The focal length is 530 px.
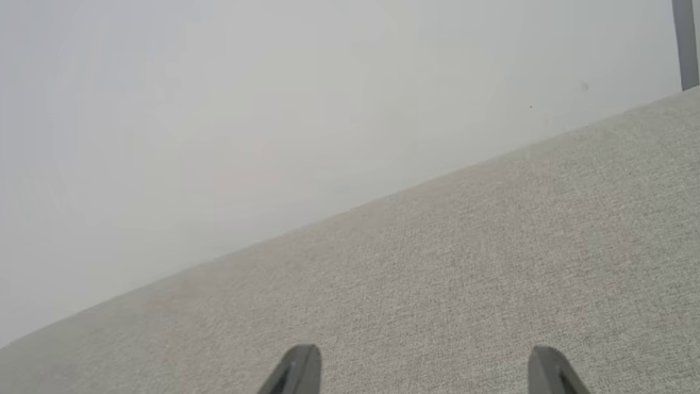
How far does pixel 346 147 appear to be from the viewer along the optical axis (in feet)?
2.182

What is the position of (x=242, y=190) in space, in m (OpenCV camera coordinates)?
(-0.139, -0.006, 0.717)

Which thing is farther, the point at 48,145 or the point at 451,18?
the point at 48,145

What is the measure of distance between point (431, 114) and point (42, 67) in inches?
18.07

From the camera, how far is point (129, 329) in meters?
0.471

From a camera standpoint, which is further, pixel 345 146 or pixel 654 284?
pixel 345 146

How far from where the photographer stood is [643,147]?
12.91 inches

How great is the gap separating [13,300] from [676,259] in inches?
37.68

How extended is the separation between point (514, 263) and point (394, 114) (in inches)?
15.08

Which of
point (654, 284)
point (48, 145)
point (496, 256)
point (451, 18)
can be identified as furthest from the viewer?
point (48, 145)

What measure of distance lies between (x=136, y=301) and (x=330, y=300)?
0.882ft

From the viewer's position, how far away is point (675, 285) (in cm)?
21.5

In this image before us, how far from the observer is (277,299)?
1.228 feet

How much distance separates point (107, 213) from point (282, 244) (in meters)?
0.403

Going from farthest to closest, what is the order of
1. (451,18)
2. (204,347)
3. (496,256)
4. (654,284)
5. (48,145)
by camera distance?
(48,145) → (451,18) → (204,347) → (496,256) → (654,284)

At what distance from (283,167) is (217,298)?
0.289 metres

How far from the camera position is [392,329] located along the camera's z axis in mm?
281

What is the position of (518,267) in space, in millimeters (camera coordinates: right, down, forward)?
(90, 38, 274)

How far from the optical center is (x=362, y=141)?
657mm

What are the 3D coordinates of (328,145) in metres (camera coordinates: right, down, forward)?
(-0.026, -0.061, 0.668)

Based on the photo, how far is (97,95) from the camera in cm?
68.7

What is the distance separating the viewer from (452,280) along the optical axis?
11.46 inches
